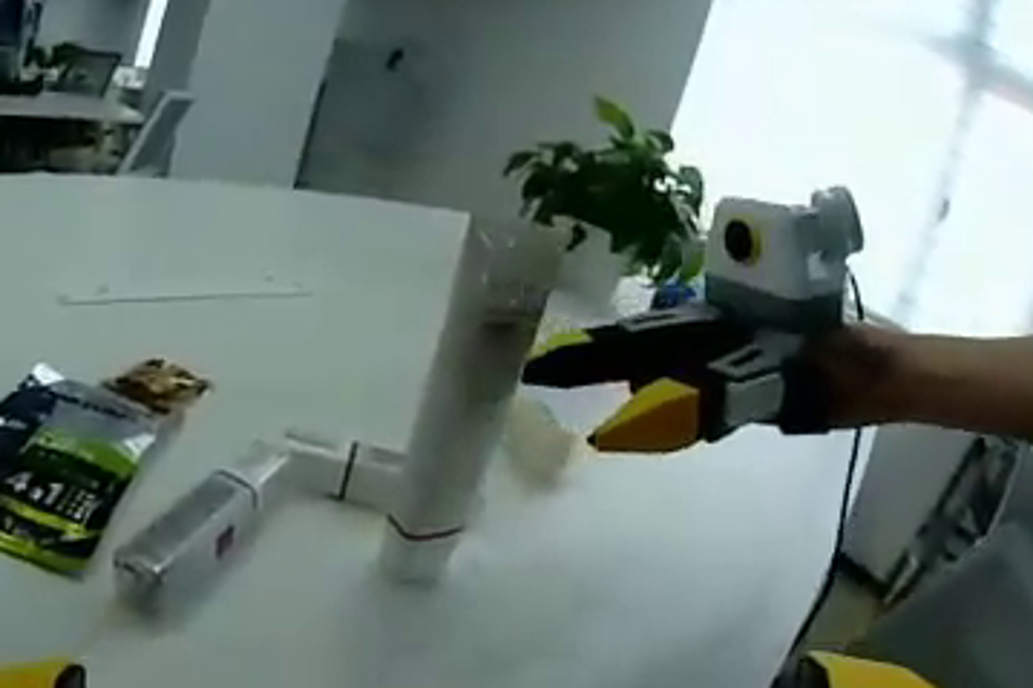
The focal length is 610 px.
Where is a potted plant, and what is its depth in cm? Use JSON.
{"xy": [617, 191], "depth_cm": 98.5}
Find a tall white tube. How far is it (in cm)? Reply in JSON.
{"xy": [458, 392], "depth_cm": 26.2}
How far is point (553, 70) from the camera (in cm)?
265.7
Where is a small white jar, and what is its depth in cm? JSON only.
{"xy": [346, 462], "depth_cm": 34.3}
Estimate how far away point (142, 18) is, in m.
4.898
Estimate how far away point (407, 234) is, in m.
1.111
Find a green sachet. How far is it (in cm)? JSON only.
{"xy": [44, 462], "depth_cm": 28.3}
